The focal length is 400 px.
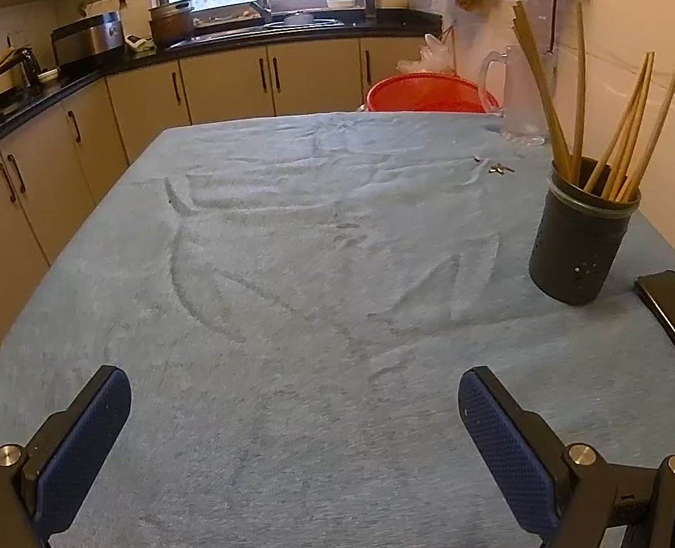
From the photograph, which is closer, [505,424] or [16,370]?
[505,424]

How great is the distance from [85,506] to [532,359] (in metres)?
0.304

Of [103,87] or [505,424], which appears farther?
[103,87]

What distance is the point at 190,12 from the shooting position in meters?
1.548

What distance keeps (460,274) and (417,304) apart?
0.055 meters

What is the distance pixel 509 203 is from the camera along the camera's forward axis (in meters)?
0.418

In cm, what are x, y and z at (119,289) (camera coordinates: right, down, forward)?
(-19.3, 1.5, 31.7)

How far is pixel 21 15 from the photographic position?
1.174m

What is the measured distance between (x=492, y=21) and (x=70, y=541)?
4.319 feet

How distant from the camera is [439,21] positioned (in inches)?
52.03

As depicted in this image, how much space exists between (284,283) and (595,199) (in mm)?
251

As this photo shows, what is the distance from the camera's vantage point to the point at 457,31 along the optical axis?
1.184 m

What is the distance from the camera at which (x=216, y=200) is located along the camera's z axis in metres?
0.432

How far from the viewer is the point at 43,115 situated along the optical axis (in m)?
0.964

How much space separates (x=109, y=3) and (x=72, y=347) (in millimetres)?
2213

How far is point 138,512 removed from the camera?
17.0 centimetres

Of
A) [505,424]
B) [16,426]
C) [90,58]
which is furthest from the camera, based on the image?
[90,58]

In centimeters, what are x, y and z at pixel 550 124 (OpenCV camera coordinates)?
(16.7, -11.1, 25.9)

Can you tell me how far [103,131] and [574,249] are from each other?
1.705 m

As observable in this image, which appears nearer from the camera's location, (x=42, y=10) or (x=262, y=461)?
(x=262, y=461)

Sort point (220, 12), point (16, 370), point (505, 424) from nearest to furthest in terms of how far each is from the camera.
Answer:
1. point (505, 424)
2. point (16, 370)
3. point (220, 12)

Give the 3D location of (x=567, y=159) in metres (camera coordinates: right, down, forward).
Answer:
(0.185, -0.087, 0.268)

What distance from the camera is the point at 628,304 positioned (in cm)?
28.8
